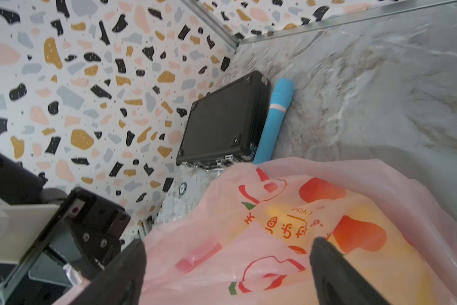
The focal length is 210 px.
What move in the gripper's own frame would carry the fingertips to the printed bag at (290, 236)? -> 5.8 cm right, 8.8 cm down, 7.6 cm forward
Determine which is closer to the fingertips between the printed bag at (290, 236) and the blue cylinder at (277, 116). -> The printed bag
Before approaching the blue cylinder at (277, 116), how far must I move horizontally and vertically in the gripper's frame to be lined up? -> 9.8 cm right, 8.4 cm down
